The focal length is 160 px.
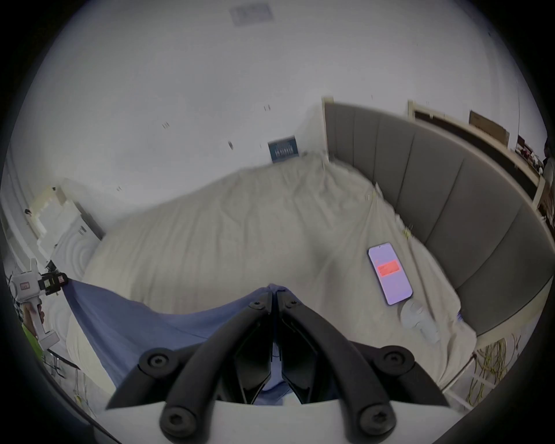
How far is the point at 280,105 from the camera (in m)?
0.801

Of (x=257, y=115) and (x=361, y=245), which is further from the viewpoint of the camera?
(x=257, y=115)

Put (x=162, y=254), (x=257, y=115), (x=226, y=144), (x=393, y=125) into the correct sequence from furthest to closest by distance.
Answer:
(x=226, y=144), (x=257, y=115), (x=162, y=254), (x=393, y=125)

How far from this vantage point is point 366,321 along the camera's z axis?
29.1 cm

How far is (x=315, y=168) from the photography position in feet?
2.520

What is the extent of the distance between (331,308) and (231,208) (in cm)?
55.2

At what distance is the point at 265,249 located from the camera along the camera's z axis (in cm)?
50.0

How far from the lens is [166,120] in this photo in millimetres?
703

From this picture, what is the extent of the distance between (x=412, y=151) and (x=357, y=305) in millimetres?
417

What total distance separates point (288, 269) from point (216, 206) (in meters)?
0.487

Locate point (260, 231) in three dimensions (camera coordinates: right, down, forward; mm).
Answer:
(-59, 32, 557)

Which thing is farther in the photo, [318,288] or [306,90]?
[306,90]

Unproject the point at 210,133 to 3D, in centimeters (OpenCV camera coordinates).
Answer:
(-40.2, -53.0, 83.1)

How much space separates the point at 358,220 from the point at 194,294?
557 millimetres

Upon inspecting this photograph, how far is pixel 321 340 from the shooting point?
5.5cm

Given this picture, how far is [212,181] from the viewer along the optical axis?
1024 mm

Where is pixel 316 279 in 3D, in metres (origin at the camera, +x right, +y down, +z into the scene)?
(0.099, 0.144, 0.394)

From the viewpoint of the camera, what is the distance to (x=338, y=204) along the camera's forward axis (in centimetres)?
55.2

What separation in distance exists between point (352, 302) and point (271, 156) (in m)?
0.934

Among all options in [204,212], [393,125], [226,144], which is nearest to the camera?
[393,125]

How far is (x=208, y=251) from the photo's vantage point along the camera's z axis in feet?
1.783

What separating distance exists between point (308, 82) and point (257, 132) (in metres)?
0.439
